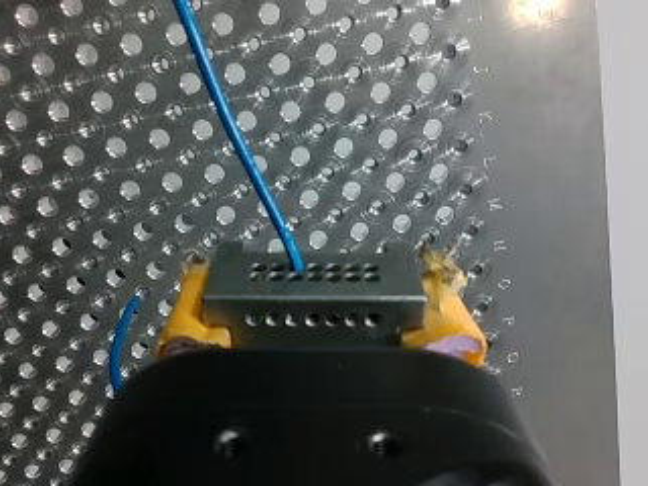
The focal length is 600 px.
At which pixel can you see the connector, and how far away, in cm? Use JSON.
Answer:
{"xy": [310, 298], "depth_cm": 12.0}

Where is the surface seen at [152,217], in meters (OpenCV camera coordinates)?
(-0.080, -0.012, 0.283)

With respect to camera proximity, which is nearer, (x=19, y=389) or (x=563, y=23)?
(x=563, y=23)

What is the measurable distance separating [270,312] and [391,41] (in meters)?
0.174

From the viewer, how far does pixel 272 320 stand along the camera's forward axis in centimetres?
12.2

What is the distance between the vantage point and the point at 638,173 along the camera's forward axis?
28.6 cm

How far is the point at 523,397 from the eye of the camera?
1.029 feet

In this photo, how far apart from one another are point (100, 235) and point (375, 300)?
20.4 cm

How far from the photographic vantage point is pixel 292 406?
0.257ft

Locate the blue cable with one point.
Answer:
(233, 130)

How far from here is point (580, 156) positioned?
0.899 ft

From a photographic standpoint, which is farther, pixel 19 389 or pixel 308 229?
pixel 19 389

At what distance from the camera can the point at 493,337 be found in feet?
0.995

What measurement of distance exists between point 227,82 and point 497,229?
0.140 meters

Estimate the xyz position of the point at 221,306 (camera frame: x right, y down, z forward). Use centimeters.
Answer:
(-2.0, 1.3, 12.0)

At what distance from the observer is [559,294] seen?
0.969 feet

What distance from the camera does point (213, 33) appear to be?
25.8 centimetres

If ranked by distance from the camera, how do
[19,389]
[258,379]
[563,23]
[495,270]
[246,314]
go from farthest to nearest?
1. [19,389]
2. [495,270]
3. [563,23]
4. [246,314]
5. [258,379]

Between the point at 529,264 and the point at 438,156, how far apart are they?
0.069 m
